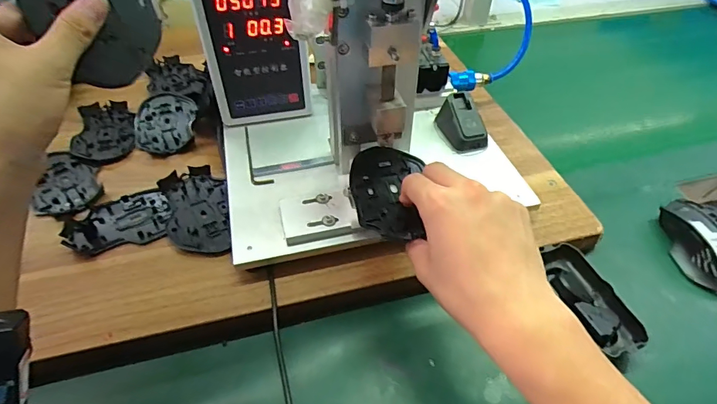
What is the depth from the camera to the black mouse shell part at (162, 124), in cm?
57.1
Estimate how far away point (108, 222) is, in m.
0.45
